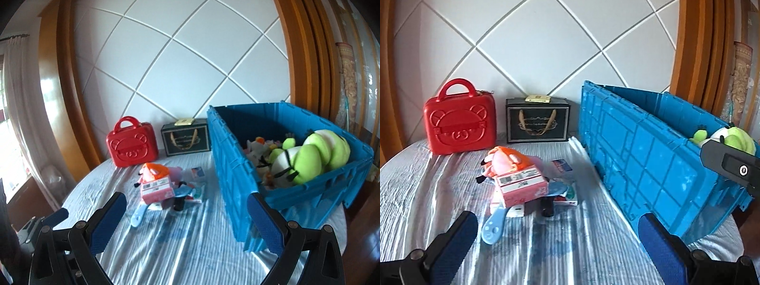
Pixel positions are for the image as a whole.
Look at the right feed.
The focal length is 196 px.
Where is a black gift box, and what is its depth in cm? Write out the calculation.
Position in the image: (537, 121)
Endpoints: (506, 120), (569, 118)
Size in the image = sqrt((569 - 506)^2 + (120 - 118)^2) = 63 px
True size: about 27.3 cm
Depth = focal length * true size / size in the image = 196 * 27.3 / 63 = 84.9 cm
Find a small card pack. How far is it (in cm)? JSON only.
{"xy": [561, 165], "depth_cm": 67.9}
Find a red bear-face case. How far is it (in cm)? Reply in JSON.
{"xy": [459, 120], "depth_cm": 67.2}
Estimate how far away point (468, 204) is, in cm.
52.2
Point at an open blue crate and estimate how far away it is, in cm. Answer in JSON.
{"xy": [645, 158], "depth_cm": 34.8}
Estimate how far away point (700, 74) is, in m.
0.801
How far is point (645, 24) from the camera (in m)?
0.778
